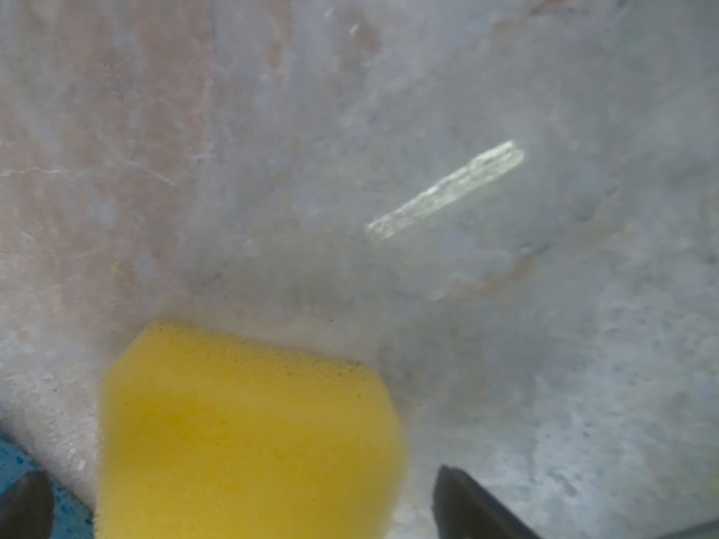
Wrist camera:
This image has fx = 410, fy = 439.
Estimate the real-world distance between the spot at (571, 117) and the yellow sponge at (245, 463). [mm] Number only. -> 100
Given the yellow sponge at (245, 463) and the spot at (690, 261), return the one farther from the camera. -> spot at (690, 261)
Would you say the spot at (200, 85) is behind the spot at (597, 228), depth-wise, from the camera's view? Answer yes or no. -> no
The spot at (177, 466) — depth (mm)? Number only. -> 86
